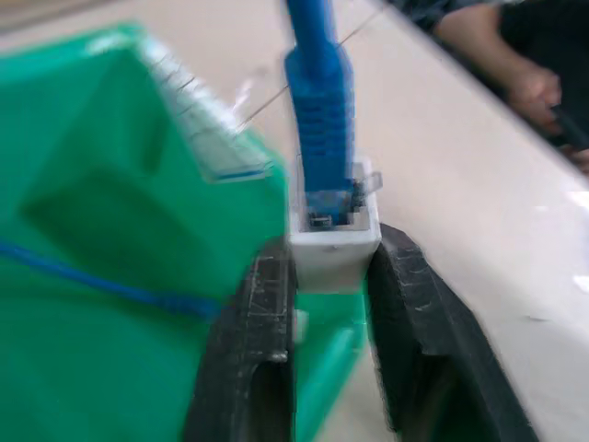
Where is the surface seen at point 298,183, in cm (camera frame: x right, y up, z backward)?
(0.1, 0.9, -8.4)

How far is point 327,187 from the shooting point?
0.075 metres

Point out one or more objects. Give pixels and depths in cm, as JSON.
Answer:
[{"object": "small white coupler", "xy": [333, 244], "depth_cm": 7.9}]

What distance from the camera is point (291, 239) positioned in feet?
0.261

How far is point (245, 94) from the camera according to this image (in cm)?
29.1

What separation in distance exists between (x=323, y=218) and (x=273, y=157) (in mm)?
82

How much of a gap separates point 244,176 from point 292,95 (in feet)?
0.329

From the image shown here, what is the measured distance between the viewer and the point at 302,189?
0.083 m

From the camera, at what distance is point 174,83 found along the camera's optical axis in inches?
6.28

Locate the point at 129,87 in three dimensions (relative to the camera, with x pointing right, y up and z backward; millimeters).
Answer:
(-72, 59, -158)

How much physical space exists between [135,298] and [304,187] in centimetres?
12.7

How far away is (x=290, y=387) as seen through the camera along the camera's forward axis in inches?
2.45

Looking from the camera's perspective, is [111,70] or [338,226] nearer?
[338,226]

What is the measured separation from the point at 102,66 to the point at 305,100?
0.410ft

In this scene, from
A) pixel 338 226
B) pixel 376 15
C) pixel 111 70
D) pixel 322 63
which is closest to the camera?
pixel 322 63

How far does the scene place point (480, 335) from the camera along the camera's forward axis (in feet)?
0.198

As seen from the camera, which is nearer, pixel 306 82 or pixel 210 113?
pixel 306 82

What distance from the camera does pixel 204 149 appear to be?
0.168 m
